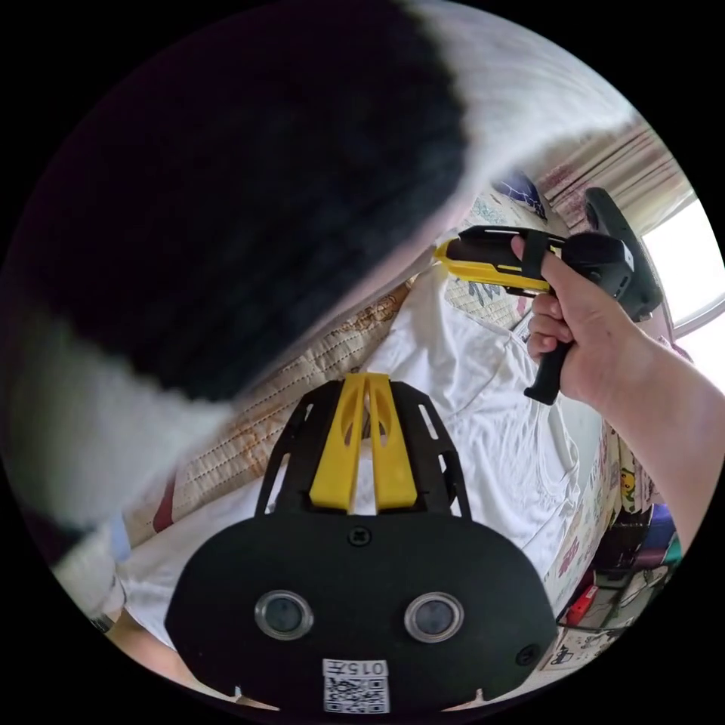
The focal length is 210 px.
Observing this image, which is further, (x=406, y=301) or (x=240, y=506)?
(x=406, y=301)

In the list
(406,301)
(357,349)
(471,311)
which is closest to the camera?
(357,349)

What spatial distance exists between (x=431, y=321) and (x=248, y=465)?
24.7 centimetres

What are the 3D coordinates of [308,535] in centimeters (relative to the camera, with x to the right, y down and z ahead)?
(-1.5, 4.4, 4.5)

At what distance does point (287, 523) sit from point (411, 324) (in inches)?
8.83

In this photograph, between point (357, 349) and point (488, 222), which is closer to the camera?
point (357, 349)

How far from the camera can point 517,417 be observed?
233 mm

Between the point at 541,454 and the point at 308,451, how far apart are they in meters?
0.351

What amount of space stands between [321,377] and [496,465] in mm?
221

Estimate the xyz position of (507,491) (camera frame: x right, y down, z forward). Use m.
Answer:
(0.180, 0.152, 0.202)

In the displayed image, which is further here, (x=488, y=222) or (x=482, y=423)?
(x=488, y=222)

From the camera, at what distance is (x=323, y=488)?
0.206 feet

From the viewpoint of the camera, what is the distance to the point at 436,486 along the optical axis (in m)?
0.063

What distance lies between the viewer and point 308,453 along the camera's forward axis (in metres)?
0.074

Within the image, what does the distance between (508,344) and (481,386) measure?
0.105m

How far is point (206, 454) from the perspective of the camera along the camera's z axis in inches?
5.53

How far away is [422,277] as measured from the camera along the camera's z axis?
25.3 cm

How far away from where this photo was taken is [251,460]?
151mm

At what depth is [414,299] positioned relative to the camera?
0.246 metres

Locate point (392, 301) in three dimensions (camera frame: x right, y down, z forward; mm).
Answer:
(33, -78, 235)

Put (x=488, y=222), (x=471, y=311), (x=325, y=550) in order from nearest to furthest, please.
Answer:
(x=325, y=550) < (x=471, y=311) < (x=488, y=222)

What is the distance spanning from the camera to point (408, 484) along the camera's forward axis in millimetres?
64

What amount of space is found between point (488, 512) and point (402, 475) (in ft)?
0.705
